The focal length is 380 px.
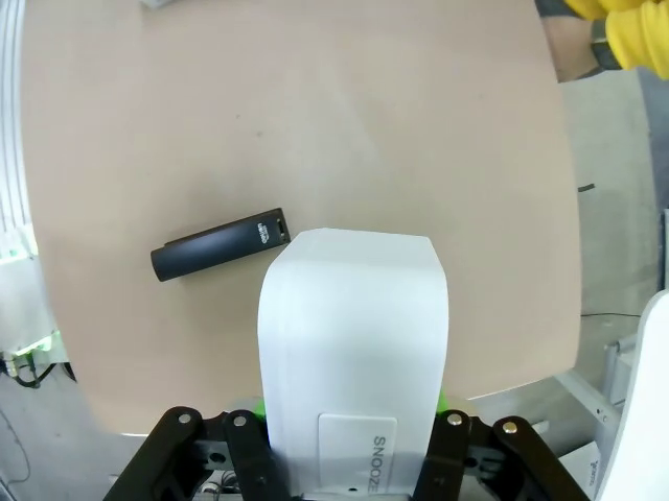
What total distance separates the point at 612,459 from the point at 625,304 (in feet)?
3.83

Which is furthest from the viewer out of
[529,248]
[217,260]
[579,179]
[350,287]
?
[579,179]

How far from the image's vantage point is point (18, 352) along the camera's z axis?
420 mm

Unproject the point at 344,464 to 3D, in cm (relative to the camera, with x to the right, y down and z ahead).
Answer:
(0.2, 5.5, 9.0)

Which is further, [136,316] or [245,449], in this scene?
[136,316]

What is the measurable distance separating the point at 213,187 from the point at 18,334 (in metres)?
0.41

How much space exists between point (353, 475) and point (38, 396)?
1961 mm

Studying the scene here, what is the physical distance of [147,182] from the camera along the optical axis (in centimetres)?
33.2

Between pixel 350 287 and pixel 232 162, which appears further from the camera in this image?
pixel 232 162

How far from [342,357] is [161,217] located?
0.31 m

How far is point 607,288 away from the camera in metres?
1.26

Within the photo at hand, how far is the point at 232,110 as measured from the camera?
321 millimetres

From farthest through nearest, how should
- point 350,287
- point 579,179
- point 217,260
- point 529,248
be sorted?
point 579,179 > point 529,248 > point 217,260 > point 350,287

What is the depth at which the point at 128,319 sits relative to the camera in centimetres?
35.8

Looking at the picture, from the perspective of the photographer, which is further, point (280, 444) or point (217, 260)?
point (217, 260)

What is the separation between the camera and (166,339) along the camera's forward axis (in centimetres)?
36.1

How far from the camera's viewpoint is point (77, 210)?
0.34 metres

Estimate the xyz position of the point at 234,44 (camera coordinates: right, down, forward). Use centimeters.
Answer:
(-9.5, -20.3, 31.0)

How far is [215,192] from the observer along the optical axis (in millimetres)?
335

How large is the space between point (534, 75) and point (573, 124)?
1.14 metres

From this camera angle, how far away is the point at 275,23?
30.6 centimetres

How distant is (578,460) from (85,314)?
195.1 cm

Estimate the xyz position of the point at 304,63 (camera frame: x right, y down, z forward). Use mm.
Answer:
(-28, -179, 314)
